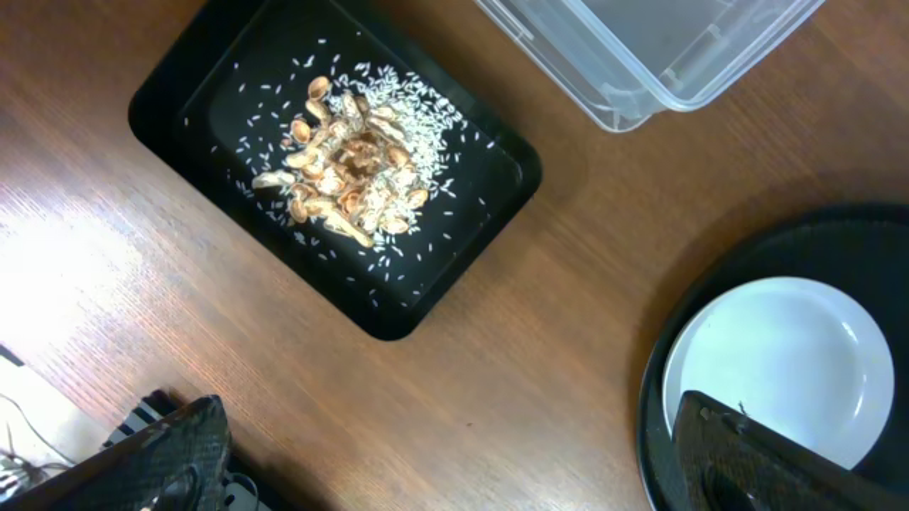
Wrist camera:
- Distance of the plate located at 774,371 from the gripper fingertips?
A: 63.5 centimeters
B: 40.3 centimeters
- B: 40.3 centimeters
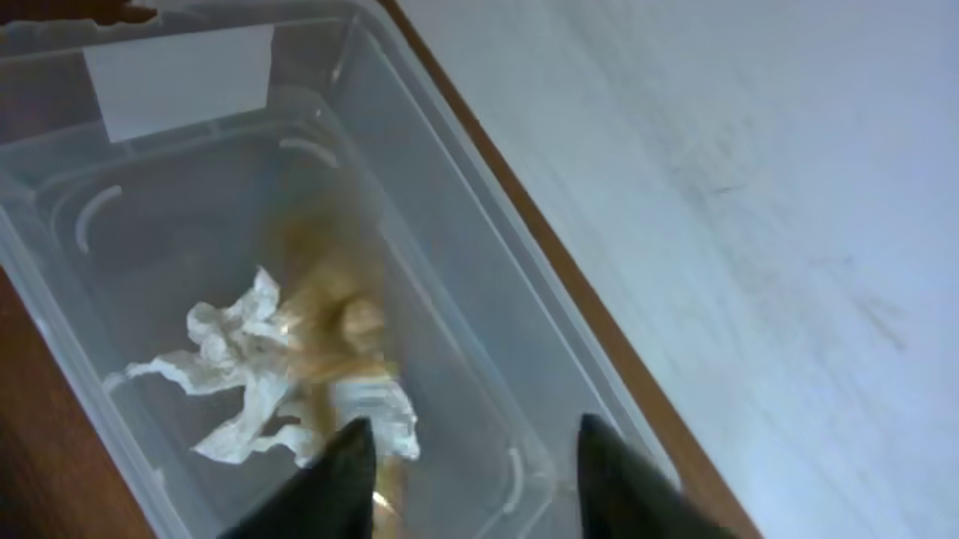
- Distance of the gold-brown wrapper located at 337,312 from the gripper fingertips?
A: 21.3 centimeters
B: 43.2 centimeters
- A: 21.3 centimeters
